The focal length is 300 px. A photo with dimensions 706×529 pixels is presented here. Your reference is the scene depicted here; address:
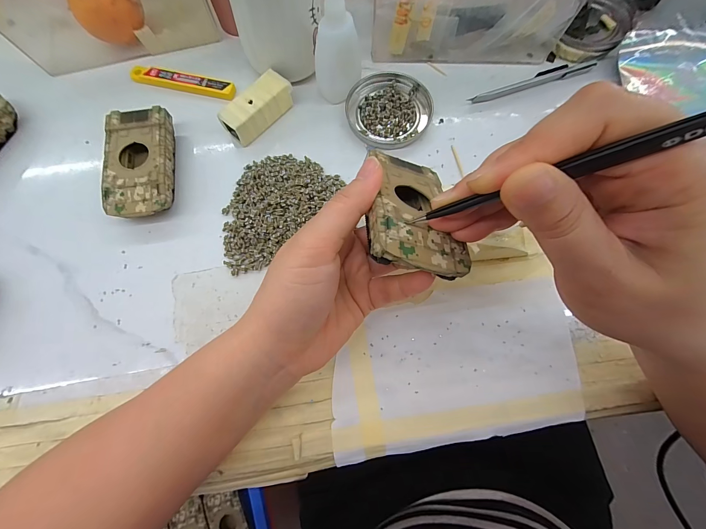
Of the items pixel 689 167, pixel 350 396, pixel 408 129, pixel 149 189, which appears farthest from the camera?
pixel 408 129

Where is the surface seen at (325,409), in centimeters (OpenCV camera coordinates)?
(-2.0, 10.5, 22.0)

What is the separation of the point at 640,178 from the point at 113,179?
32.7 centimetres

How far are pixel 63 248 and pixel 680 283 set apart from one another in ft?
1.278

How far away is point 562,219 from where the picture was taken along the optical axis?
0.344 ft

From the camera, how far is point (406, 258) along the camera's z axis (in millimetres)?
135

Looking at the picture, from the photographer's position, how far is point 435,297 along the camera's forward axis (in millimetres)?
242

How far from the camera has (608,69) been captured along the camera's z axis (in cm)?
29.6

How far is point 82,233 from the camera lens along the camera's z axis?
10.22 inches

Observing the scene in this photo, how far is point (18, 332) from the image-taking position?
24.2 cm

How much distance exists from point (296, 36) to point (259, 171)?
0.390 feet

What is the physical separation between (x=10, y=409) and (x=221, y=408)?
0.200 metres

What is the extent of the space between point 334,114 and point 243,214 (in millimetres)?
131

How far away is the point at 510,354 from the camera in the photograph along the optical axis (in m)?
0.232

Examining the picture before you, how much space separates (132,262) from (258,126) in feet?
0.527

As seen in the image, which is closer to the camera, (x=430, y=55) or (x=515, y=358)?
(x=515, y=358)

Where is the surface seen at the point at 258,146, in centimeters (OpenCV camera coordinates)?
(-8.9, -11.1, 28.5)

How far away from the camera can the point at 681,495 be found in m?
0.337

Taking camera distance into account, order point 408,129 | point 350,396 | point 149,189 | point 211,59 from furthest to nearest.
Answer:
point 211,59 → point 408,129 → point 149,189 → point 350,396

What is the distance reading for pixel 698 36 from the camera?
27.4cm

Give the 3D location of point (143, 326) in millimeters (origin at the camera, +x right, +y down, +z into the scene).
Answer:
(-166, 49, 239)

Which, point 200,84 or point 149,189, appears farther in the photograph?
point 200,84
